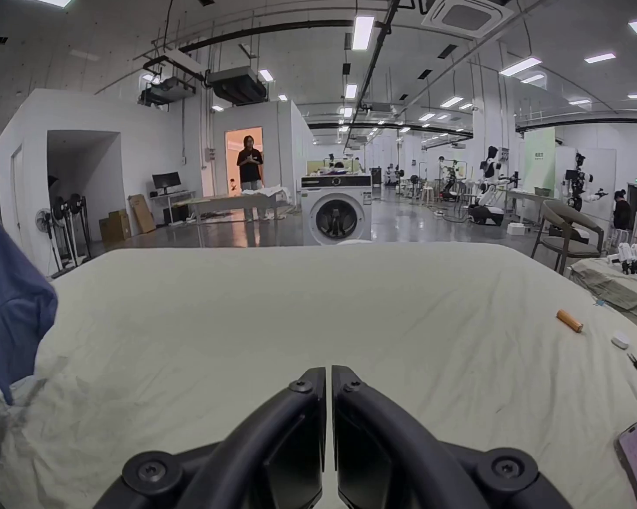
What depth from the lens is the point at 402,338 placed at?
399 mm

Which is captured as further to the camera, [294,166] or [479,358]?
[294,166]

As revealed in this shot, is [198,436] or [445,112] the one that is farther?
[445,112]

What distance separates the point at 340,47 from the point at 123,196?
7487 millimetres

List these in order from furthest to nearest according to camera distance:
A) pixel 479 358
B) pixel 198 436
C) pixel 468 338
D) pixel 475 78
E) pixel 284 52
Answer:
pixel 284 52, pixel 475 78, pixel 468 338, pixel 479 358, pixel 198 436

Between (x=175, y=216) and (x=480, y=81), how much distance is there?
898.0cm

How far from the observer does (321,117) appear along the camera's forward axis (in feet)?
26.389

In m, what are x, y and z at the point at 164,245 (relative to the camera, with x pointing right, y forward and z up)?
(-2.565, 3.629, 0.166)

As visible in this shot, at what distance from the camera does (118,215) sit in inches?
164.33

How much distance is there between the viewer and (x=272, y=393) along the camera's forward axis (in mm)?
301

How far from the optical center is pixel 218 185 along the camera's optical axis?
6.855 m

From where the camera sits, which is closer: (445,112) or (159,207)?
(159,207)

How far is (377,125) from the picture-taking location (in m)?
7.202

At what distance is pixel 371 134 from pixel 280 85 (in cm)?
389.9

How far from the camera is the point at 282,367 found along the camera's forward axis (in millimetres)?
352

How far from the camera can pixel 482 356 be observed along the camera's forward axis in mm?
321

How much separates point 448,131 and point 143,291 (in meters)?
8.973

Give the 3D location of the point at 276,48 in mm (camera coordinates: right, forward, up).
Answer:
(-1419, 5959, 6468)

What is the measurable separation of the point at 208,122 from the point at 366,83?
15.404 feet

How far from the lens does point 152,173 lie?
16.703ft

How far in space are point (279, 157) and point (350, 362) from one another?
22.971 ft

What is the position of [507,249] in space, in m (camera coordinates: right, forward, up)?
(0.800, 0.847, 0.026)

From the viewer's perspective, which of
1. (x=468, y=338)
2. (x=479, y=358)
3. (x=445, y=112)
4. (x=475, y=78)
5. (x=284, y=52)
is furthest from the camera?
(x=445, y=112)
